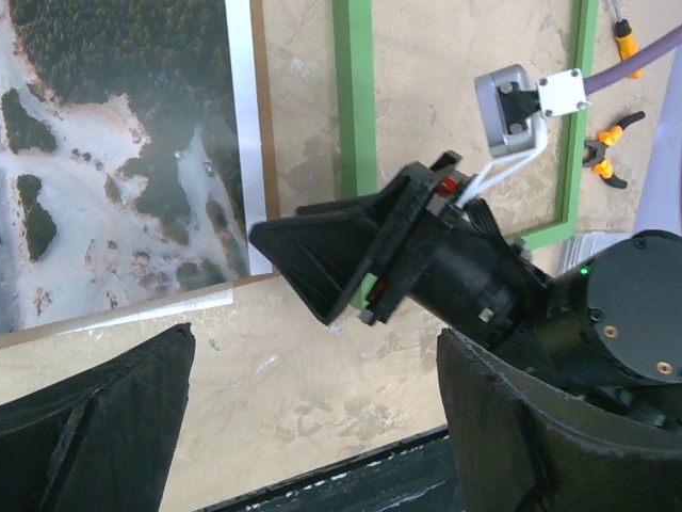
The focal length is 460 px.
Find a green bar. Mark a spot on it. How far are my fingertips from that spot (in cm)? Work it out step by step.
Where the fingertips would meet: pixel (315, 335), depth ≈ 14.8 cm
Green bar: pixel (354, 37), depth ≈ 32.3 cm
Forward = object depth − fingertip depth = 32.3 − 14.8 = 17.5 cm
Right of the fingertips ≈ 1.8 cm
Down from the fingertips ≈ -18.2 cm
Total distance = √(forward² + right² + down²) = √(17.5² + 1.8² + (-18.2)²) = 25.3 cm
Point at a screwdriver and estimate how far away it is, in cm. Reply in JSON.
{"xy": [623, 31], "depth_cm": 53.9}
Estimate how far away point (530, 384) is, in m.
0.096
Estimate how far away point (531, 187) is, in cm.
52.0
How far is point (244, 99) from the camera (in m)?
0.302
